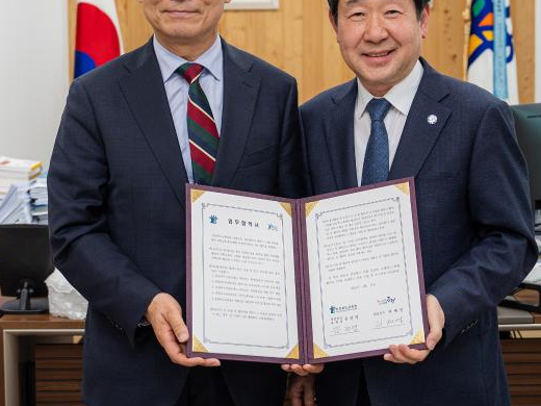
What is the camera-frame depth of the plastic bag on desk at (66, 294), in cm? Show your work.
Edges: (46, 278), (84, 319)
True span across the view ~ 15.8 cm
Span in pixels = sqrt((84 - 46)**2 + (319 - 278)**2) = 56 px
Focal length ~ 720 px
Depth = focal length * true span / span in pixels = 720 * 15.8 / 56 = 203.1 cm
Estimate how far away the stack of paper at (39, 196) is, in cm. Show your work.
Edges: (37, 177), (40, 223)
True span across the view ~ 16.4 cm
Span in pixels = sqrt((40 - 37)**2 + (223 - 177)**2) = 46 px
Depth = focal length * true span / span in pixels = 720 * 16.4 / 46 = 256.7 cm
